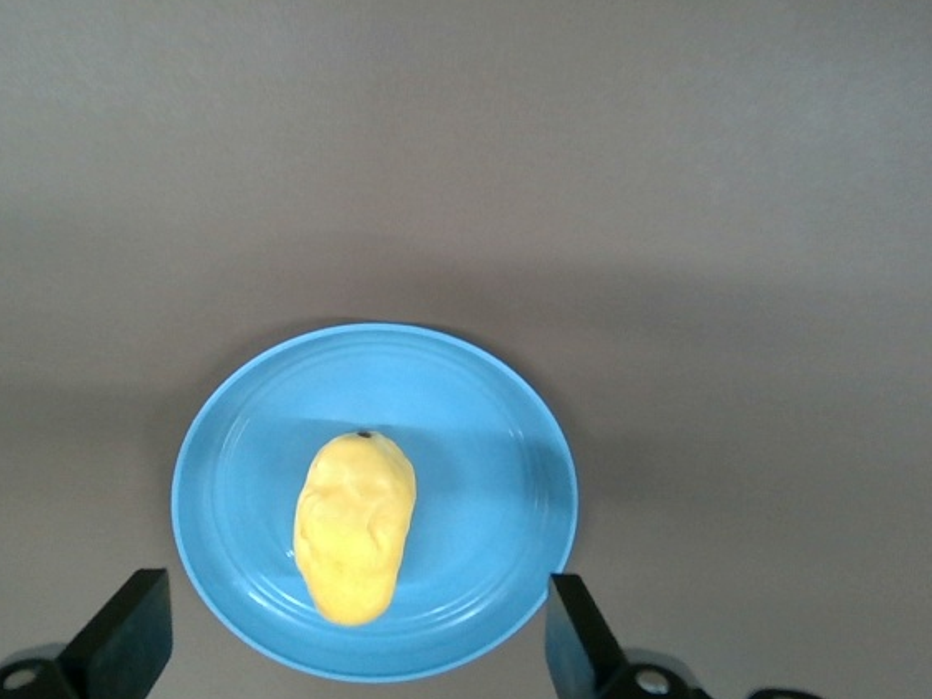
The breadth of the potato seen at [354, 526] is about 49 mm.
The potato seen at [354, 526] sits 273 mm from the camera.
The actual length of the potato seen at [354, 526] is close to 86 mm.
